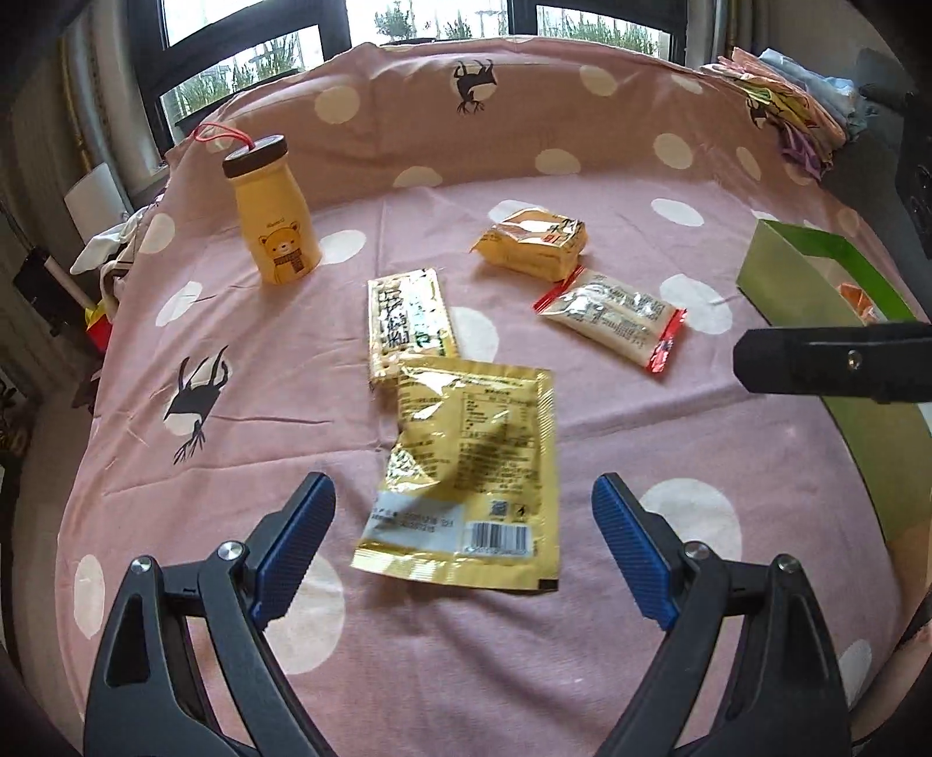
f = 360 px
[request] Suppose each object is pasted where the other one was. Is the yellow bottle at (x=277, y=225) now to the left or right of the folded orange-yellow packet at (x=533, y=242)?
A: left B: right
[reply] B: right
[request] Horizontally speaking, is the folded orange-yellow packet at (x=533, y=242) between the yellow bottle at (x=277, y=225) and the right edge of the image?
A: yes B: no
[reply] A: yes
